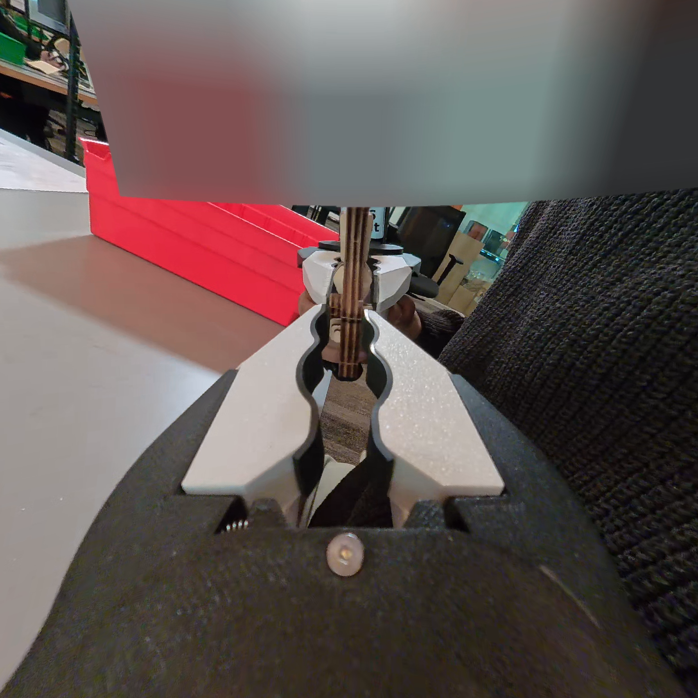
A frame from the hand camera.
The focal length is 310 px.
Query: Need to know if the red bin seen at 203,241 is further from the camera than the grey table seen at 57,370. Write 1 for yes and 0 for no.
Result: 1
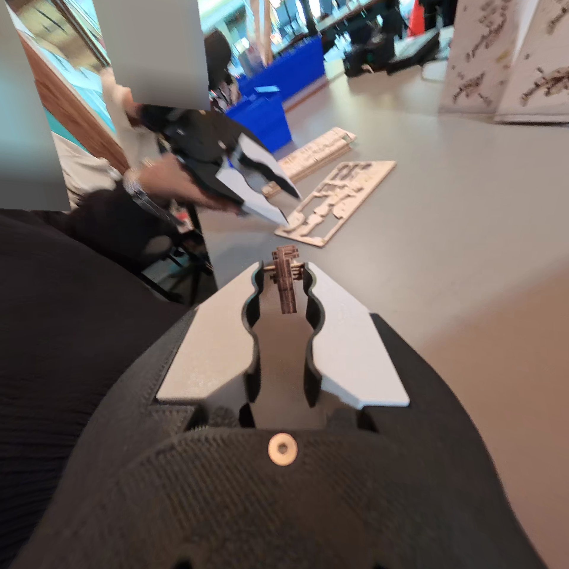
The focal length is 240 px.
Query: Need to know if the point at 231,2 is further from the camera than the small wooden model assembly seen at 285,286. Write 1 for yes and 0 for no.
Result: 1
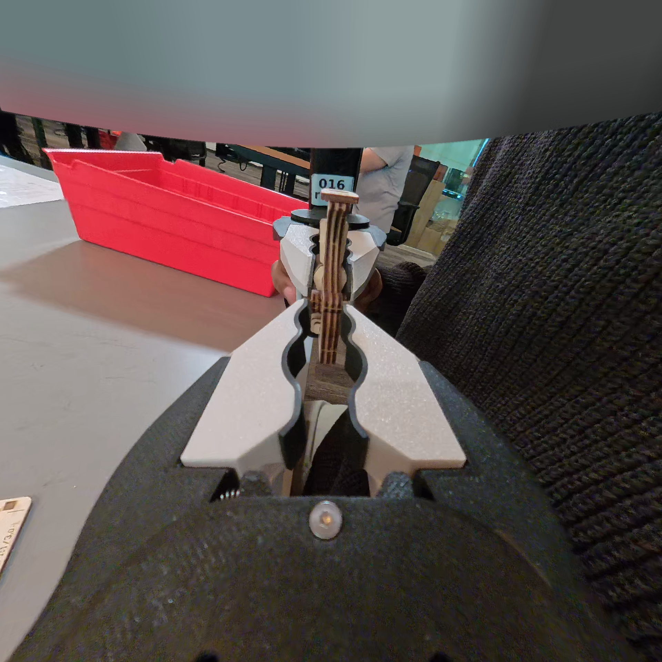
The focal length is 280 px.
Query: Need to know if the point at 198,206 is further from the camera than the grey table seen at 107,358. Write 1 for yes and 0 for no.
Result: 1
